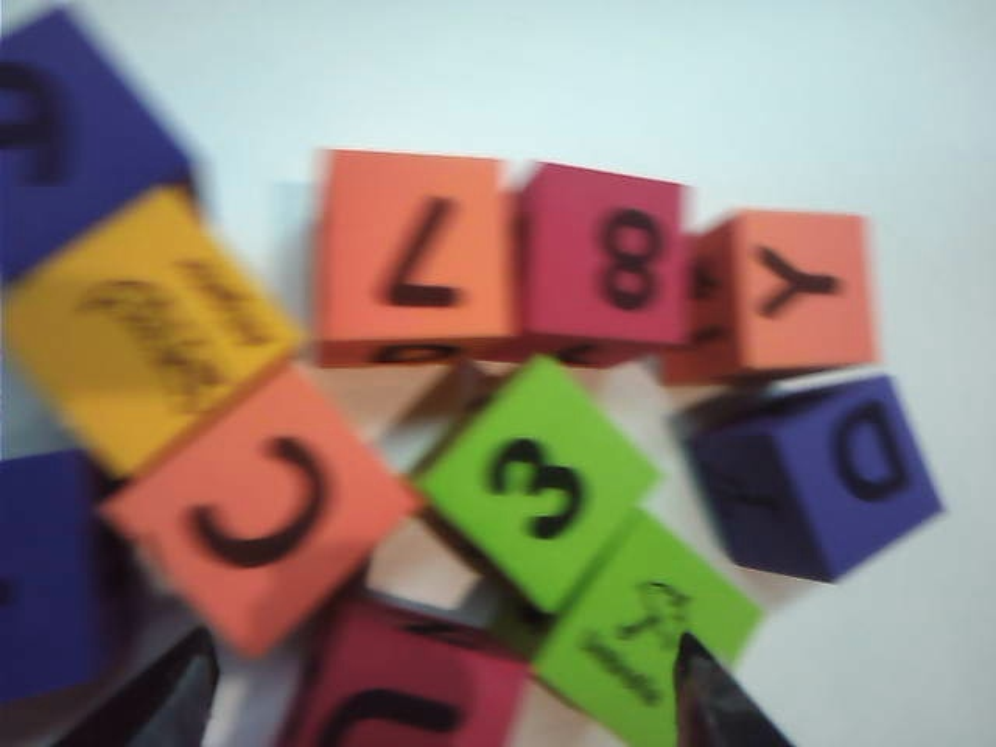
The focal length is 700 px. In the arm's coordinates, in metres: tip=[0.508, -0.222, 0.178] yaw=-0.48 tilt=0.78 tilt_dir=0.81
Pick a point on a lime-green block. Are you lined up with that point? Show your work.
Lime-green block: pixel (540, 478)
Going straight down, the gripper lands at: (373, 601)
Gap right in the picture ≈ 0.041 m
Gap up in the picture ≈ 0.032 m
Picture right, in the arm's axes = (cos(yaw), sin(yaw)) = (cos(-0.48), sin(-0.48)) = (0.887, -0.462)
Picture up, in the arm's axes = (-sin(yaw), cos(yaw)) = (0.462, 0.887)
Move = gap right * picture right + gap up * picture up = 0.041 * (0.887, -0.462) + 0.032 * (0.462, 0.887) = (0.051, 0.009) m
Goal = tip + move = (0.508, -0.222) + (0.051, 0.009) = (0.559, -0.213) m
Distance to move = sqrt(0.051^2 + 0.009^2) = 0.052 m
Lined up (within 0.02 m)? 0.052 >= 0.02, so no
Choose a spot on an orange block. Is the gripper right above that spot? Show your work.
Orange block: pixel (260, 514)
Going straight down, the gripper lands at: (373, 601)
Gap right in the picture ≈ -0.029 m
Gap up in the picture ≈ 0.021 m
Picture right, in the arm's axes = (cos(yaw), sin(yaw)) = (cos(-0.48), sin(-0.48)) = (0.887, -0.462)
Picture up, in the arm's axes = (-sin(yaw), cos(yaw)) = (0.462, 0.887)
Move = gap right * picture right + gap up * picture up = -0.029 * (0.887, -0.462) + 0.021 * (0.462, 0.887) = (-0.016, 0.032) m
Goal = tip + move = (0.508, -0.222) + (-0.016, 0.032) = (0.492, -0.190) m
Distance to move = sqrt((-0.016)^2 + 0.032^2) = 0.036 m
Lined up (within 0.02 m)? 0.036 >= 0.02, so no
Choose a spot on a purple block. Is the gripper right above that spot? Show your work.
Purple block: pixel (814, 478)
Going straight down, the gripper lands at: (373, 601)
Gap right in the picture ≈ 0.129 m
Gap up in the picture ≈ 0.038 m
Picture right, in the arm's axes = (cos(yaw), sin(yaw)) = (cos(-0.48), sin(-0.48)) = (0.887, -0.462)
Picture up, in the arm's axes = (-sin(yaw), cos(yaw)) = (0.462, 0.887)
Move = gap right * picture right + gap up * picture up = 0.129 * (0.887, -0.462) + 0.038 * (0.462, 0.887) = (0.132, -0.026) m
Goal = tip + move = (0.508, -0.222) + (0.132, -0.026) = (0.640, -0.248) m
Distance to move = sqrt(0.132^2 + (-0.026)^2) = 0.135 m
Lined up (within 0.02 m)? 0.135 >= 0.02, so no
